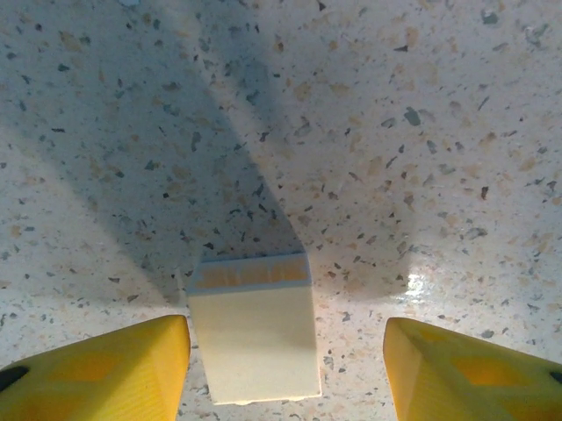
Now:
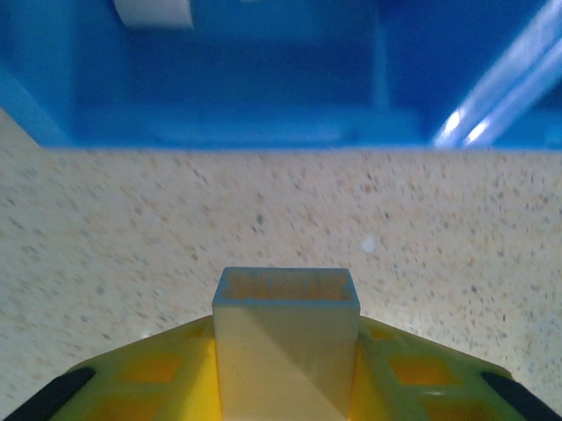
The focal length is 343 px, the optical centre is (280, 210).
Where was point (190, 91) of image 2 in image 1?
out of view
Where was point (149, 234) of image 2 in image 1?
out of view
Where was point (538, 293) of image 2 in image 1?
out of view
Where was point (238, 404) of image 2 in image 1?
moved
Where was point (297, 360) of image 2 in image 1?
moved
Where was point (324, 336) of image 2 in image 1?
moved
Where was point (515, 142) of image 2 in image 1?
out of view
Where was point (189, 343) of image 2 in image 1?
on the gripper
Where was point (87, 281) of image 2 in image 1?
out of view
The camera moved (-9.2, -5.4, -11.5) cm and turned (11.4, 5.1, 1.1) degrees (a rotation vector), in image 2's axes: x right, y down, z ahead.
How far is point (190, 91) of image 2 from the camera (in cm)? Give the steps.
Match in image 1: out of view, so can't triangulate
Depth by eye ≈ 16.9 cm
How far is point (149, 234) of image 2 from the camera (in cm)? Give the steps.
Match in image 1: out of view, so can't triangulate
Depth by eye ≈ 18.2 cm
